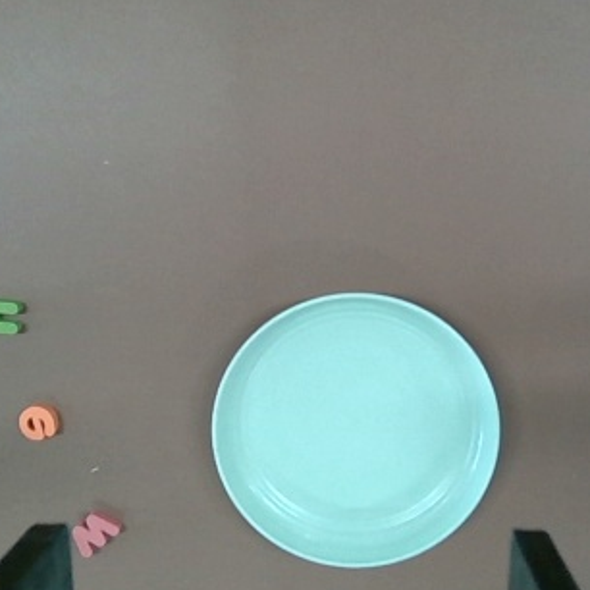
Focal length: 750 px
the blue plate located at x=355, y=415 width (real): 0.198m
the blue plate located at x=355, y=415 distance from lens: 0.535m
